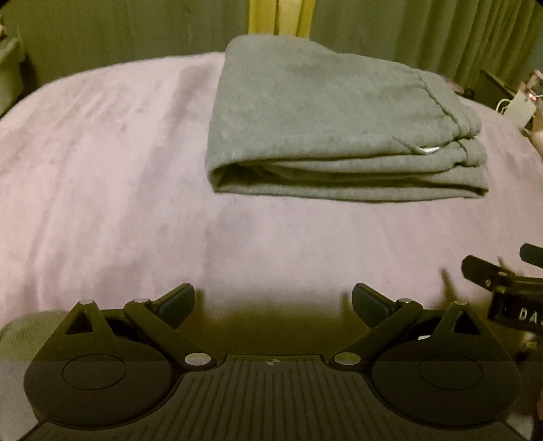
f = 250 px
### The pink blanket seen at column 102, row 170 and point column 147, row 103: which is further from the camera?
point column 147, row 103

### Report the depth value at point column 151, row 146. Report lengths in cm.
Looks like 22.5 centimetres.

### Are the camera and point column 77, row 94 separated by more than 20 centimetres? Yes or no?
Yes

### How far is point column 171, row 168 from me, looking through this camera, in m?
Point column 171, row 168 sits about 0.211 metres away.

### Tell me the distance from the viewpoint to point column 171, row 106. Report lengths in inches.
10.5 inches from the camera.

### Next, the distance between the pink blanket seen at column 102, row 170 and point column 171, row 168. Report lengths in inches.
approx 3.0 inches

